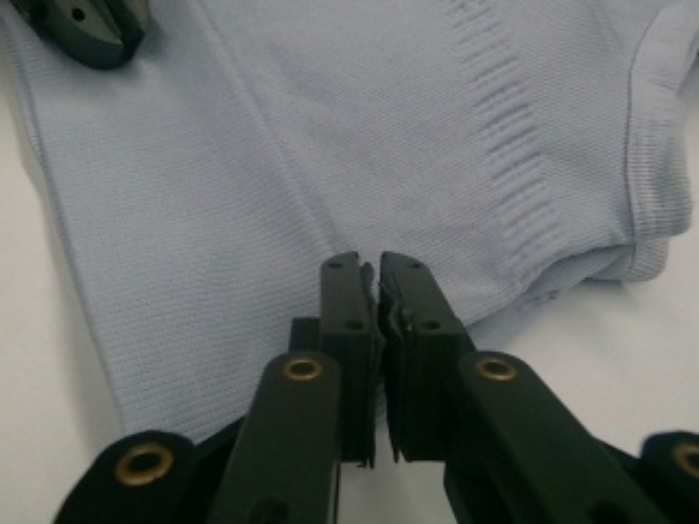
How far away from the viewer does the spot at pixel [549, 97] sit?
[a] 7 centimeters
[b] 13 centimeters
Answer: b
If I'm looking through this camera, how far away is the spot at pixel [676, 223]?
[a] 7 centimeters
[b] 2 centimeters
[c] 13 centimeters
[d] 4 centimeters
Answer: c
Tell me how far into the scene the spot at pixel [271, 177] sits, measured from the camera.
[a] 11 centimeters
[b] 21 centimeters
Answer: a
How distant is the spot at pixel [636, 129] from the spot at pixel [418, 57]?
[a] 62 centimeters
[b] 13 centimeters
[c] 6 centimeters
[d] 28 centimeters
Answer: c
is the spot at pixel [636, 129] further away than 6 centimeters from cam
[a] Yes
[b] No
Answer: a
